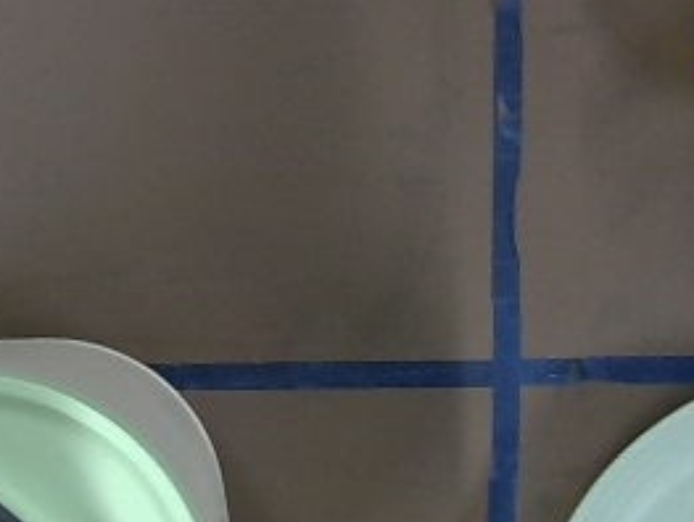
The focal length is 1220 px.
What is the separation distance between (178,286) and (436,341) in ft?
0.31

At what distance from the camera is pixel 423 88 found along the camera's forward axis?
0.44 metres

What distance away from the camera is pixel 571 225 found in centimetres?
44.5

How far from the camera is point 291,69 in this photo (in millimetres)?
439

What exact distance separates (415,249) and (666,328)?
0.308ft

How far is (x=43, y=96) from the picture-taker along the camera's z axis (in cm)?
43.5

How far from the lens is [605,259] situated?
446mm

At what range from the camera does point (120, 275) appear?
438 mm

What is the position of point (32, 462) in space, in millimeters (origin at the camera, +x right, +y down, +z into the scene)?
(-69, 44, 261)

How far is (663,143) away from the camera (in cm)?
44.5

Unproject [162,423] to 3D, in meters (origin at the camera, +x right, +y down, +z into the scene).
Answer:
(-0.052, 0.046, 0.338)

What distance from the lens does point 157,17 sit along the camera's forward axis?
436mm

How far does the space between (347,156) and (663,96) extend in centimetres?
11.2

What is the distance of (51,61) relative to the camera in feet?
1.43

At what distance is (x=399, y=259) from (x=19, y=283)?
0.14m

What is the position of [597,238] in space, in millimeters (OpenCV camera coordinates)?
(88, -7, 446)

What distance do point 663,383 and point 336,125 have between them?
150 millimetres

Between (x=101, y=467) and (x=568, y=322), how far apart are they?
225mm
